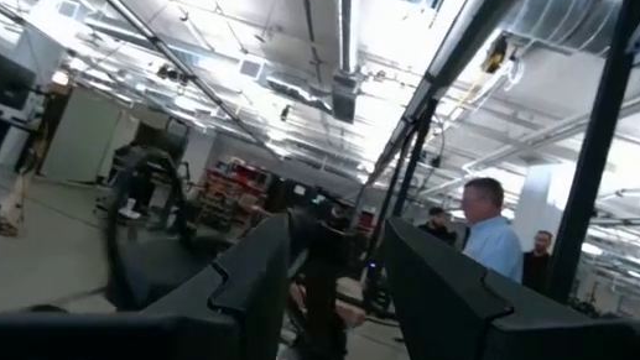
Which is at less depth: point (11, 220) or point (181, 128)? Return JSON. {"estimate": "point (11, 220)"}
what is distance of point (420, 41) to the camera
(in cm) Return JSON. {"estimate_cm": 329}
What is the depth value of point (594, 134), in cm? Return JSON. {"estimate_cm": 73}
dist point (420, 41) to point (11, 220), in cm? Return JSON. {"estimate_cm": 393}
